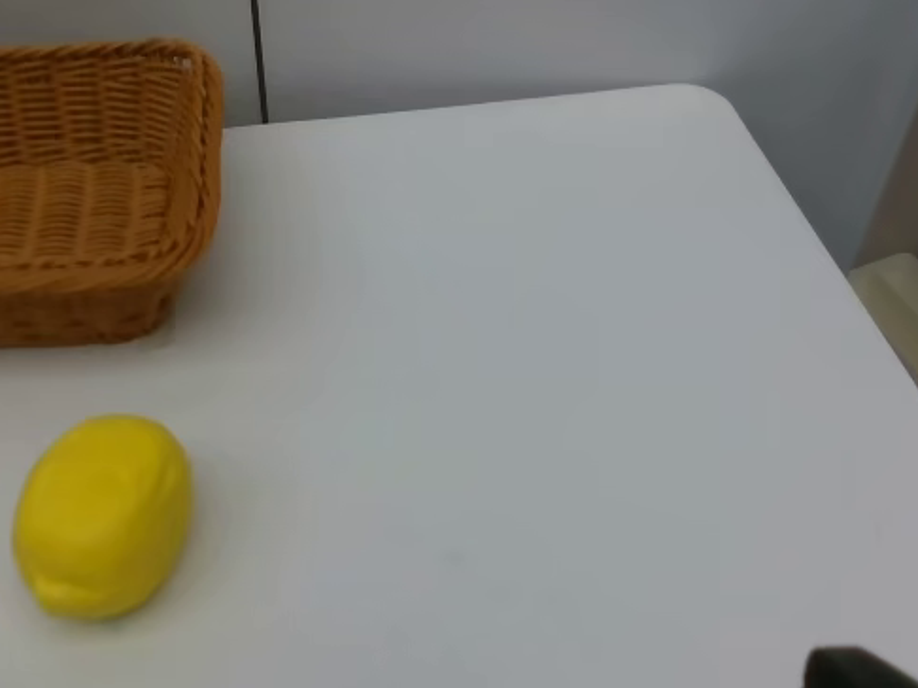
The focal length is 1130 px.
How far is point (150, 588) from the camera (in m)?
0.428
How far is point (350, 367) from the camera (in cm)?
53.3
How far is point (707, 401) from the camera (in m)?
0.513
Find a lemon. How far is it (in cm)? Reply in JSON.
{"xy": [102, 509], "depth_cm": 40.7}
